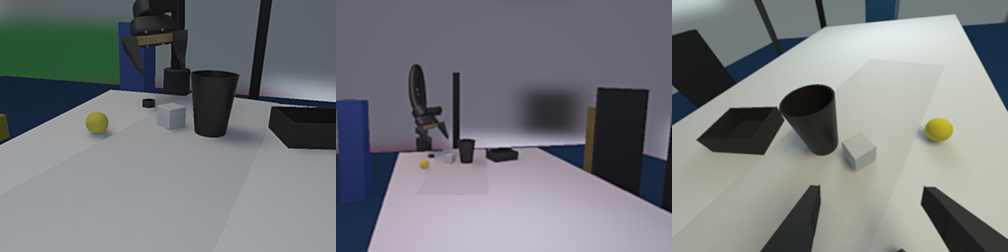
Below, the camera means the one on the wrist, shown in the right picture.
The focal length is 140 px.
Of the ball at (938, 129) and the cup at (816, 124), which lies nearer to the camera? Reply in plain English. Looks like the cup.
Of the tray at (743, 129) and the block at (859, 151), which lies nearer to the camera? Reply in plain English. Looks like the block.
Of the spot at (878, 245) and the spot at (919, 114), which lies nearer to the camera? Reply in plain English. Looks like the spot at (878, 245).
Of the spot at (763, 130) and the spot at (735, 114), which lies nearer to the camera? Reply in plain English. Looks like the spot at (763, 130).
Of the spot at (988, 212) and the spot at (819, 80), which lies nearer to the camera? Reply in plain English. Looks like the spot at (988, 212).
